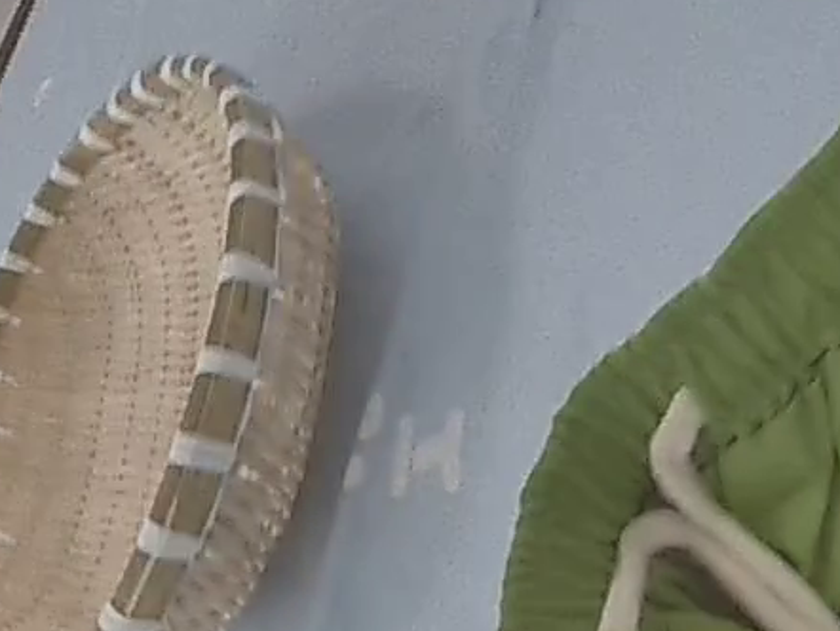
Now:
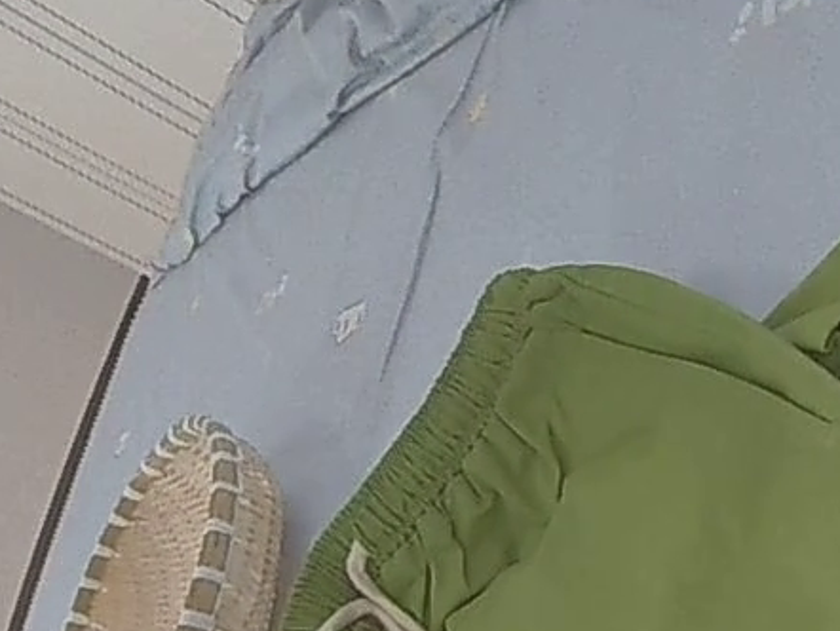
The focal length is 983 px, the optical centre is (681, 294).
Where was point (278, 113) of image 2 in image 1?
out of view
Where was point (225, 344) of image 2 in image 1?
out of view
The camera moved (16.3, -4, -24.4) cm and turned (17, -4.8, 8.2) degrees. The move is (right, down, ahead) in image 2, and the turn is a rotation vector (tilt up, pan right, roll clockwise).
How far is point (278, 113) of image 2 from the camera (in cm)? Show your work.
In image 1: out of view, so can't triangulate
Estimated depth ≈ 105.0 cm
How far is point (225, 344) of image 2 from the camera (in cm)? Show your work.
In image 1: out of view, so can't triangulate
Estimated depth ≈ 93.9 cm
